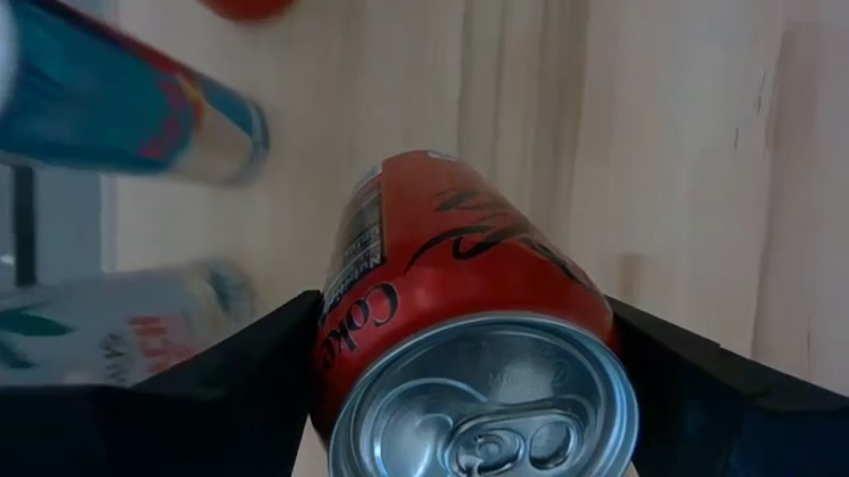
Operator: Suppose a fan blew on the blue-topped can located at (110, 110) from the side that faces the centre of the picture. Which way would it get pushed, left or right? Return JSON.
Robot: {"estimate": "left"}
Operator: To slide the blue-topped can located at (110, 110) to the nearest side edge of the photo, which way should it move, right or left? Return JSON.
Robot: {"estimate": "left"}
Operator: Would `dist(the blue-topped can located at (110, 110)) < dist(the red cola can located at (472, 386))` evaluate to true, with dist measured from the camera? Return JSON.
Robot: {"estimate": "no"}
Operator: If the two objects were actually the same size, which would look bigger in the image, the red cola can located at (472, 386) or the blue-topped can located at (110, 110)? Return JSON.
Robot: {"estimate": "the red cola can"}
